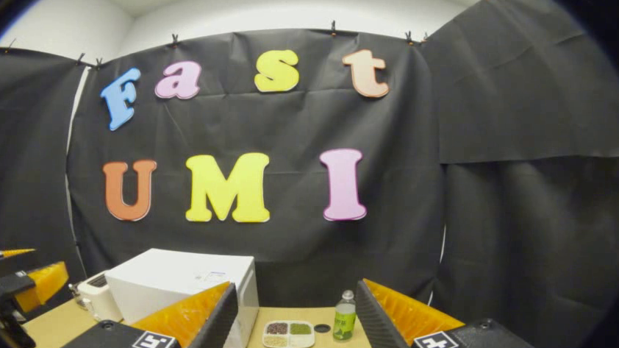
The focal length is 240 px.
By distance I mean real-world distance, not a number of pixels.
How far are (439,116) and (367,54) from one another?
1.476 feet

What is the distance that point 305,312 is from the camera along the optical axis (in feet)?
2.364

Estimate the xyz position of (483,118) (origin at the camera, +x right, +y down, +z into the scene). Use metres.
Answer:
(0.620, -0.238, 0.644)

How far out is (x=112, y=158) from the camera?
2.637 ft

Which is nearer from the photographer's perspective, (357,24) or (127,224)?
(127,224)

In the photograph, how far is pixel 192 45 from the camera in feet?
2.934

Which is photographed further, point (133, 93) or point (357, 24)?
point (357, 24)

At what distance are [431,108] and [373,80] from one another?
0.964ft

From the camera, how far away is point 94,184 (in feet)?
2.543

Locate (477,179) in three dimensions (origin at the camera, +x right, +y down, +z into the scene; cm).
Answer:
(62.8, 0.7, 71.1)

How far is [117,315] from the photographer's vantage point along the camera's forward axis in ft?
1.369

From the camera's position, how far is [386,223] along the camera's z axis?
0.897 m

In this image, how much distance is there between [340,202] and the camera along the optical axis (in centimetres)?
89.4

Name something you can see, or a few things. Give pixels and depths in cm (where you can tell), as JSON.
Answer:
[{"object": "microwave oven", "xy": [185, 292]}, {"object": "divided tray", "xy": [288, 335], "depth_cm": 55.2}, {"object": "bottle", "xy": [342, 316], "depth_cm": 52.6}]

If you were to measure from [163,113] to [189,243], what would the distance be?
655mm

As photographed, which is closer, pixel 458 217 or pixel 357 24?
pixel 458 217

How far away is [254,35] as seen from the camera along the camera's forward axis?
0.923m

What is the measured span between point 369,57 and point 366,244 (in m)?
0.938
